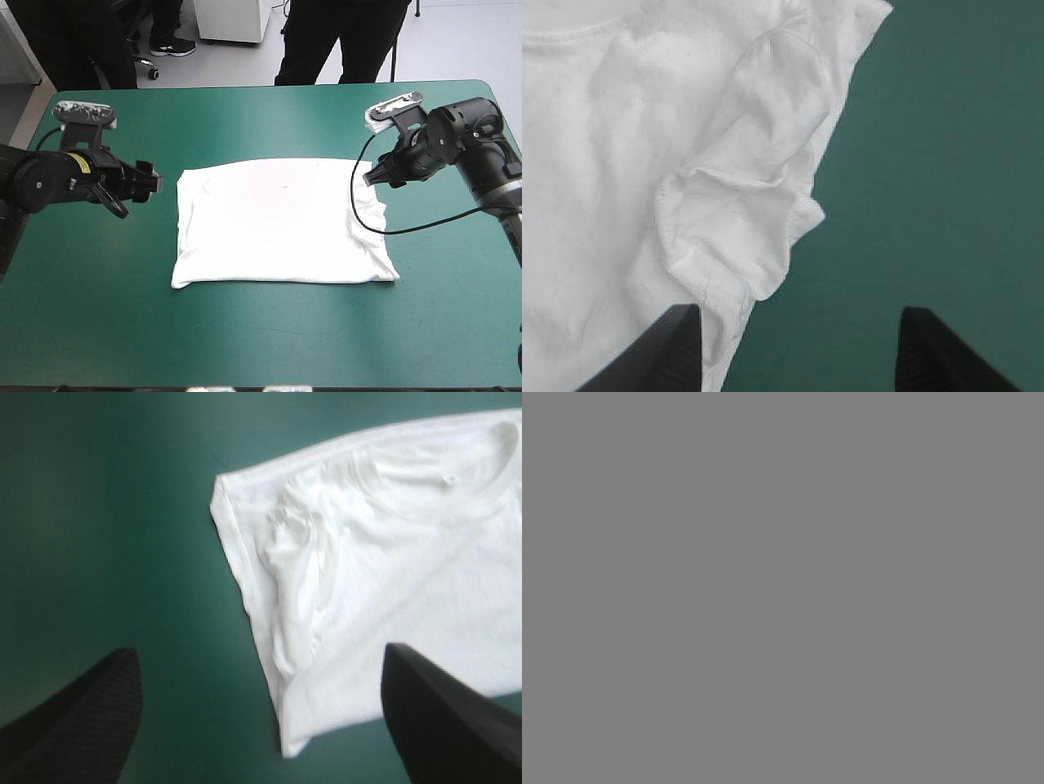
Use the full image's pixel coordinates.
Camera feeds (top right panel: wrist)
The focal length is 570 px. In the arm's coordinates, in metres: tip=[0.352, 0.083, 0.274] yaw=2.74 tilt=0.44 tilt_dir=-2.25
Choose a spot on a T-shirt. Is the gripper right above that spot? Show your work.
T-shirt: pixel (740, 213)
Going straight down, the gripper lands at: (751, 277)
Offset right in the picture ~ -0.007 m
Offset up in the picture ~ 0.034 m
Picture right, in the arm's axes = (cos(yaw), sin(yaw)) = (cos(2.74), sin(2.74)) = (-0.920, 0.391)
Picture up, in the arm's axes = (-sin(yaw), cos(yaw)) = (-0.391, -0.920)
Move = offset right * picture right + offset up * picture up = -0.007 * (-0.920, 0.391) + 0.034 * (-0.391, -0.920) = (-0.007, -0.034) m
Goal = tip + move = (0.352, 0.083) + (-0.007, -0.034) = (0.345, 0.049) m
Length of the move = sqrt((-0.007)**2 + (-0.034)**2) = 0.035 m
Lined up (within 0.02 m)? 0.035 >= 0.02, so no
